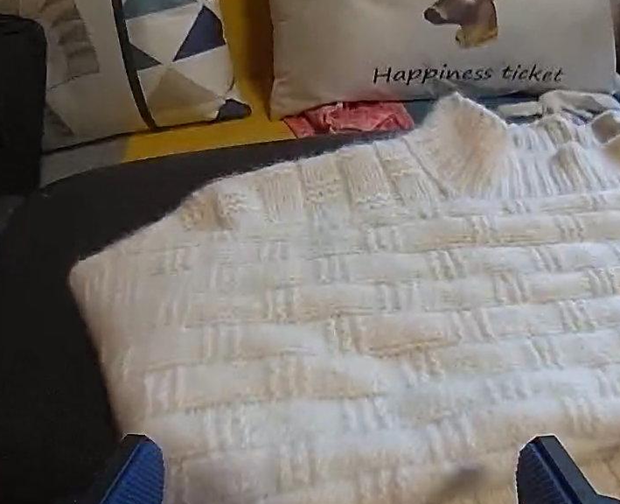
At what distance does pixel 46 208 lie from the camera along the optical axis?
287 mm

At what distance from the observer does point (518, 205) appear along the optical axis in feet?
0.68

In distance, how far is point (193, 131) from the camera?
0.68 m

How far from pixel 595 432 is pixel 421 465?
5.3 centimetres

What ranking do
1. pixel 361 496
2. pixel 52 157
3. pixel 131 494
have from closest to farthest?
1. pixel 131 494
2. pixel 361 496
3. pixel 52 157

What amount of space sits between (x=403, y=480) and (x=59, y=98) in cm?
65.9

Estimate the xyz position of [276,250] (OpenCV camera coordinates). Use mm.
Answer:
(-12, -1, 198)

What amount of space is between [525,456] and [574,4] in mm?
722

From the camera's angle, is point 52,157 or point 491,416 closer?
point 491,416

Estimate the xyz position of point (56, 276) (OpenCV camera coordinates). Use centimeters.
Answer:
(-12.4, 1.0, 24.2)

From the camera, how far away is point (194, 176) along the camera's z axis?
0.939 ft

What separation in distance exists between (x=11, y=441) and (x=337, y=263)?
0.14 meters

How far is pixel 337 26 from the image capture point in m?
0.62

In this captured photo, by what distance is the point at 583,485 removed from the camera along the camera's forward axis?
3.26 inches

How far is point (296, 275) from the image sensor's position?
186 millimetres

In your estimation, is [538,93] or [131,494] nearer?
[131,494]

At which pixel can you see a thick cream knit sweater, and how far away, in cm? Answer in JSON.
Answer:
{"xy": [432, 311], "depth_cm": 16.8}

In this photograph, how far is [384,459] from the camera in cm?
13.0
